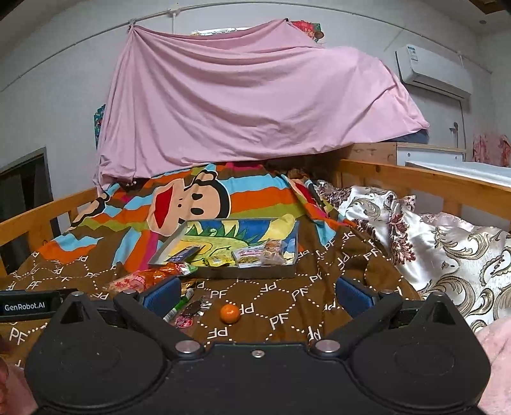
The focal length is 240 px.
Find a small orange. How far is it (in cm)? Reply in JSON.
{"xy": [230, 313], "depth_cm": 35.6}
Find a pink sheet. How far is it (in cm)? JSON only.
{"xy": [249, 105], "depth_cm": 91.7}
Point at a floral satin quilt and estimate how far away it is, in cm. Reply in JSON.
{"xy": [447, 252], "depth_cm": 29.2}
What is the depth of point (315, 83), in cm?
83.8
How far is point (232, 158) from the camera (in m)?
0.96
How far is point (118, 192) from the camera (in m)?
0.95
